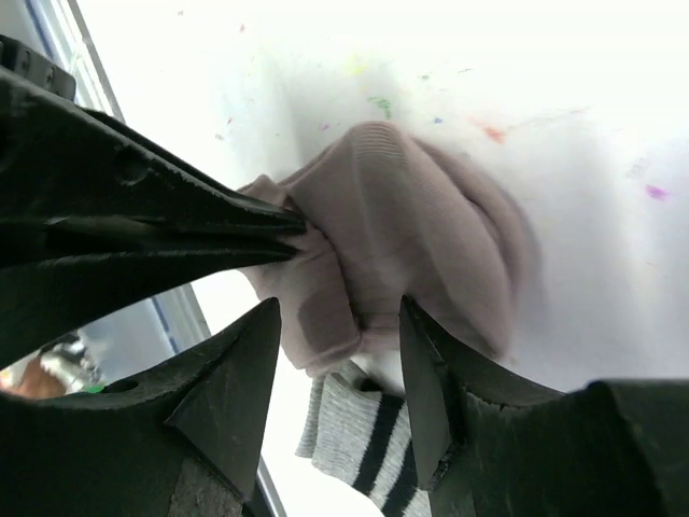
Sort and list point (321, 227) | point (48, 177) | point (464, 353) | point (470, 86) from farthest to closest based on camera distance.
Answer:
1. point (321, 227)
2. point (470, 86)
3. point (464, 353)
4. point (48, 177)

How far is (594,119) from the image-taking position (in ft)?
0.326

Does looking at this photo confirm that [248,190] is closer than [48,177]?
No

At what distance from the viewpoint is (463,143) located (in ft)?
0.408

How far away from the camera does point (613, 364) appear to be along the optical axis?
116mm

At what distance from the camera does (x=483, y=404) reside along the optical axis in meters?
0.059

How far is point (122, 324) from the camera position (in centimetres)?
48.7

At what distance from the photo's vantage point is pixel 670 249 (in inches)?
3.85

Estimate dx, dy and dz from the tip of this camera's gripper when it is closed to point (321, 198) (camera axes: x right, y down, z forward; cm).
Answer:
(-0.6, -4.0, 0.7)

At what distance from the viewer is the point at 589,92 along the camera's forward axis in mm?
98

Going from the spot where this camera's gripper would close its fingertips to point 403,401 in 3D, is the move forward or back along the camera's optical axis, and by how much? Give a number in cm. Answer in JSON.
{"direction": "forward", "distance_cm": 2.8}

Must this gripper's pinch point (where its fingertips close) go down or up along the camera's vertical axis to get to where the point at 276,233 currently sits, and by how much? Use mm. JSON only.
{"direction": "up", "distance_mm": 26}

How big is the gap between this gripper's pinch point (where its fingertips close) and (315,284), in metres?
0.016

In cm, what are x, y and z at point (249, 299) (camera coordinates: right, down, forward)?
(-6.2, 2.6, 25.1)

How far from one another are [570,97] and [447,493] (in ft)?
0.302

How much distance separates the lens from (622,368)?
115mm

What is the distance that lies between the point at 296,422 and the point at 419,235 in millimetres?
179

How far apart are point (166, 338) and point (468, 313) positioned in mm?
317

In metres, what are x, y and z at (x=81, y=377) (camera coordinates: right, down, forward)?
(-0.483, 0.215, 0.745)

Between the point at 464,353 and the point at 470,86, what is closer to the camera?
the point at 464,353

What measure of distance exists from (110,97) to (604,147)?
1.003 ft

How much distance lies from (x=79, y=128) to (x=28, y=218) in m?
0.018

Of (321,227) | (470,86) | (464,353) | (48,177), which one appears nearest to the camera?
(48,177)

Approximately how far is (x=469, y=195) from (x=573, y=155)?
1.20 inches

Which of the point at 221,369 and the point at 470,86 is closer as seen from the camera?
the point at 221,369

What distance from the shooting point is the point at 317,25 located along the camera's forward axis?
146 mm

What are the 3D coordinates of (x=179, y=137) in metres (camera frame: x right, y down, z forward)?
(-0.100, -0.068, 0.242)
